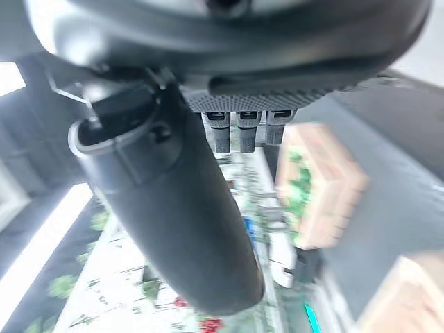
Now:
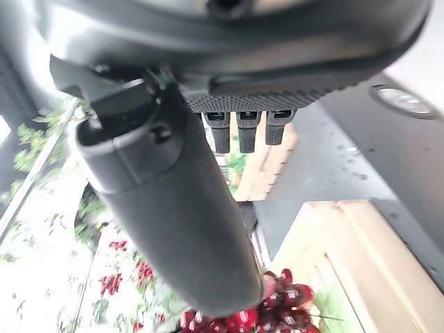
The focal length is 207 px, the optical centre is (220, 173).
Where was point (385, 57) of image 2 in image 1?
on the gripper
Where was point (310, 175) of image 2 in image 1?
[392, 220]
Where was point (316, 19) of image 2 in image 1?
on the gripper
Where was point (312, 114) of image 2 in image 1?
[379, 153]
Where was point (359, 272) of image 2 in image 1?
out of view
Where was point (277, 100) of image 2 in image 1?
on the gripper
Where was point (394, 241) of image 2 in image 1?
out of view
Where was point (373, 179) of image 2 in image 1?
out of view
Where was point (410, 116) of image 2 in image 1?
out of view
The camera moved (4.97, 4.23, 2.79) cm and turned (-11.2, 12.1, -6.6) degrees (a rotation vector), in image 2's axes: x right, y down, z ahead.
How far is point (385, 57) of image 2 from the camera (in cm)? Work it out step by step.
Match in image 1: it moves with the camera, so can't triangulate
Depth ≈ 4.8 cm
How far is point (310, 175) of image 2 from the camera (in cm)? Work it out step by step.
Match in image 1: (392, 220)
Lens distortion: small
Without the rotation = (392, 220) rotated by (11.2, -12.1, 6.6) degrees = (322, 189)
Parallax in y = 189 − 175 = 14 px
Pixels from centre = 189 − 173 = 16 px
Depth = (focal length × move down − pixels from centre × move ahead) / parallax = (207 × 4.23 − 16 × 2.79) / 14 = (875.61 − 44.64) / 14 = 830.97 / 14 = 59.4 cm
